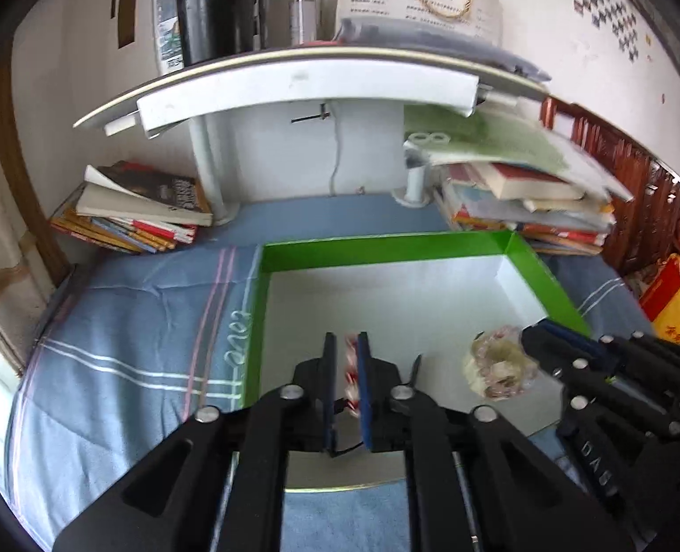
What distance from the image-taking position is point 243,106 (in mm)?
143

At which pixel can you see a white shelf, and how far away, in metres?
(309,92), 0.142 metres

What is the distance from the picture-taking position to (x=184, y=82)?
0.397ft

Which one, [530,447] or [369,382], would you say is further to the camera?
[369,382]

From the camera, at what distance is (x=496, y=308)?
0.263 metres

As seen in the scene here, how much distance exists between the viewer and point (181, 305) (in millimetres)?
279

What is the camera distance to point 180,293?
0.292m

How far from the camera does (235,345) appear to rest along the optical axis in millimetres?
245

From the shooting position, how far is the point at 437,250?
0.858 ft

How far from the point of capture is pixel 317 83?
0.451ft

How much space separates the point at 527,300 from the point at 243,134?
0.479m

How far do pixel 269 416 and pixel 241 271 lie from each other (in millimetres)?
276

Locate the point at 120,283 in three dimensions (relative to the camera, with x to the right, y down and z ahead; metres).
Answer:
(-0.323, 0.013, 0.303)

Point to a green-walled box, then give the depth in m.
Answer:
(379, 251), 0.256 m

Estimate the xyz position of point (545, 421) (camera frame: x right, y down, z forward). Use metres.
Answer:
(0.181, 0.131, 0.163)

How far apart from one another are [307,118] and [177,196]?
0.776ft

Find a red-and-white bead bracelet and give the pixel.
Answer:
(351,370)

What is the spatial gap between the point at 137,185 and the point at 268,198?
247 millimetres

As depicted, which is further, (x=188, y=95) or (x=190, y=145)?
(x=190, y=145)

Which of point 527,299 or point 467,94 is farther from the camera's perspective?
point 527,299
